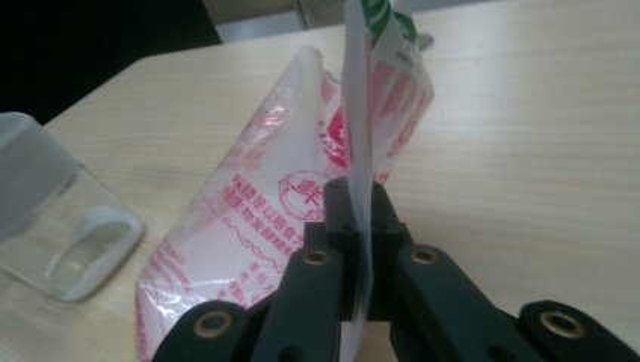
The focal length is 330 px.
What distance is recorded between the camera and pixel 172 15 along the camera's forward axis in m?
1.13

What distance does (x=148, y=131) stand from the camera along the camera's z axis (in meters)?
0.38

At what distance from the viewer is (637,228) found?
14.6cm

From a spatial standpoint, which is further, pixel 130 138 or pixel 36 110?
pixel 36 110

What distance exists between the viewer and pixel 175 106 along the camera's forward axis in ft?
1.34

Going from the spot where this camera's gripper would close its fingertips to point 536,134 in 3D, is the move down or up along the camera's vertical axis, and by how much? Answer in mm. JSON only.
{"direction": "up", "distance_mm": 35}

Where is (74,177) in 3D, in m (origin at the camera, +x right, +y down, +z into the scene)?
(-0.149, -0.002, 0.199)

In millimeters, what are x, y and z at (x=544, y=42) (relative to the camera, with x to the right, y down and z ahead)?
(186, -114, 269)

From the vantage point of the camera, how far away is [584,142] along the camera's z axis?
0.19 m

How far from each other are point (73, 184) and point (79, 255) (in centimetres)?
4.6

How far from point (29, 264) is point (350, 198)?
0.21 m

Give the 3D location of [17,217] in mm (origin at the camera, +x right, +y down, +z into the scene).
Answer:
(-162, 20, 175)

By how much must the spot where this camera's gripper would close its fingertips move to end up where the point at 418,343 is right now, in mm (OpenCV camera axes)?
(10, 25, -50)

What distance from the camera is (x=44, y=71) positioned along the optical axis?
0.76 m

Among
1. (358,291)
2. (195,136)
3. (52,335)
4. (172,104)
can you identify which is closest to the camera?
(358,291)

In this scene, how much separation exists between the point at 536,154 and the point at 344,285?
0.17 m

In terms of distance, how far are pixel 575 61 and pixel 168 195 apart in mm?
333

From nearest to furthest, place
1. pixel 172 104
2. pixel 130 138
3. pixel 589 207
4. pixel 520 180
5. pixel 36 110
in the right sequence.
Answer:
pixel 589 207
pixel 520 180
pixel 130 138
pixel 172 104
pixel 36 110

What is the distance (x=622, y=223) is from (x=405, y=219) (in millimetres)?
97

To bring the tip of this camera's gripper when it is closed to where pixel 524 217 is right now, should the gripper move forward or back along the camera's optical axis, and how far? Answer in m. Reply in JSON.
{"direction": "forward", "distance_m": 0.053}

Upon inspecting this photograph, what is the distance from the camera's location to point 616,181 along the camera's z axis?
0.538 feet

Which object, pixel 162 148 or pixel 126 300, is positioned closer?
pixel 126 300

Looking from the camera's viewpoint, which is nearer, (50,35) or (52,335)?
(52,335)

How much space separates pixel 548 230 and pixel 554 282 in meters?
0.03

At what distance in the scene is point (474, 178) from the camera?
192mm

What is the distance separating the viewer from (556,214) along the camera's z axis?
0.529 ft

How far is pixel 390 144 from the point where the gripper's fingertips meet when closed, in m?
0.04
